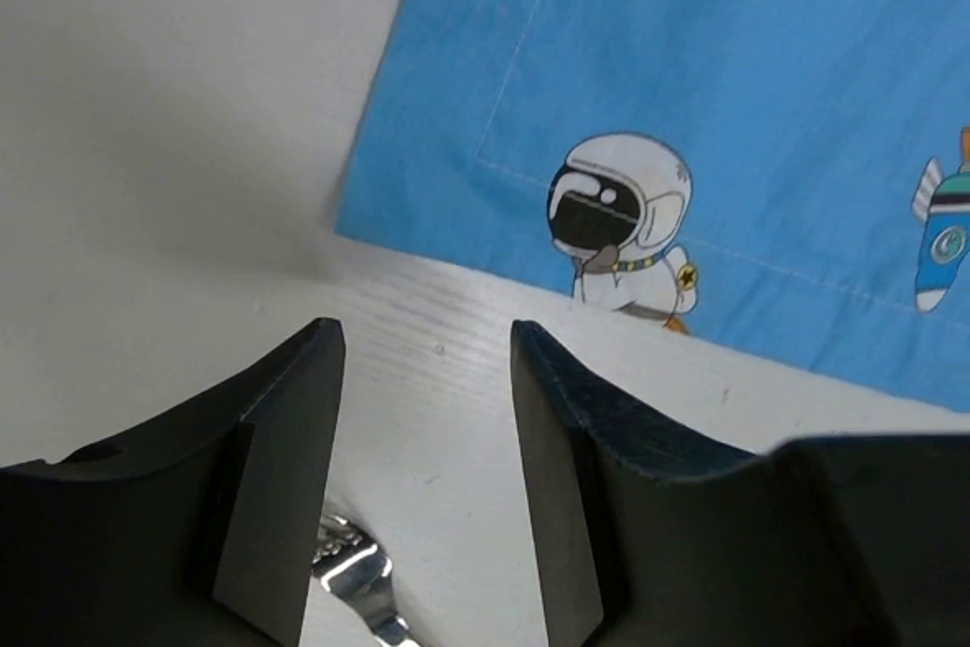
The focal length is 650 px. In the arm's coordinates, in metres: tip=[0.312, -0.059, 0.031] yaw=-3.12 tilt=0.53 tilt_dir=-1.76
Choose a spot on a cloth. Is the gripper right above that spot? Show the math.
Cloth: at (671, 96)
Spot straight below the gripper: (415, 296)
Error right in the image ~ 0.062 m
Error up in the image ~ 0.050 m
Image right, in the arm's axes = (cos(yaw), sin(yaw)) = (cos(-3.12), sin(-3.12)) = (-1.000, -0.022)
Image up, in the arm's axes = (-sin(yaw), cos(yaw)) = (0.022, -1.000)
Move = error right * image right + error up * image up = 0.062 * (-1.000, -0.022) + 0.050 * (0.022, -1.000) = (-0.061, -0.051) m
Target = tip + move = (0.312, -0.059) + (-0.061, -0.051) = (0.251, -0.110) m
Length of the move = sqrt((-0.061)**2 + (-0.051)**2) = 0.080 m
Lined up (within 0.02 m)? 0.080 >= 0.02, so no
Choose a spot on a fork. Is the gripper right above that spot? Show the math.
Fork: at (353, 565)
Spot straight below the gripper: (415, 296)
Error right in the image ~ -0.022 m
Error up in the image ~ -0.094 m
Image right, in the arm's axes = (cos(yaw), sin(yaw)) = (cos(-3.12), sin(-3.12)) = (-1.000, -0.022)
Image up, in the arm's axes = (-sin(yaw), cos(yaw)) = (0.022, -1.000)
Move = error right * image right + error up * image up = -0.022 * (-1.000, -0.022) + (-0.094) * (0.022, -1.000) = (0.020, 0.094) m
Target = tip + move = (0.312, -0.059) + (0.020, 0.094) = (0.332, 0.035) m
Length of the move = sqrt(0.020**2 + 0.094**2) = 0.096 m
Lined up (within 0.02 m)? 0.096 >= 0.02, so no
